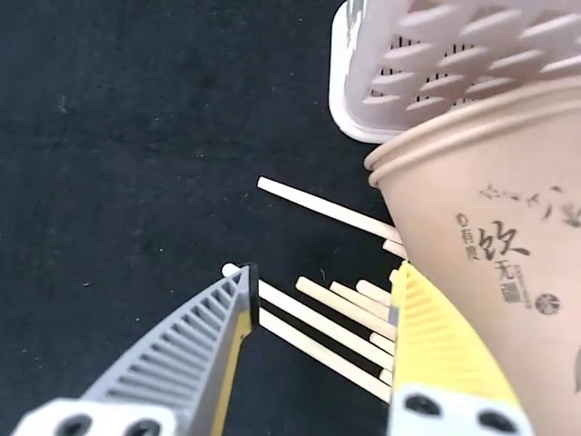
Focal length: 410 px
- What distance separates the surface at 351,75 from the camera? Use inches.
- Approx. 6.0 in
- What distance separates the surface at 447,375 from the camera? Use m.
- Approx. 0.078 m
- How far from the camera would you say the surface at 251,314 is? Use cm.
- Approx. 11.5 cm
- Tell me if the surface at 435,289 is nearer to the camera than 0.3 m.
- Yes
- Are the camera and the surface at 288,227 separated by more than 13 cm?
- Yes
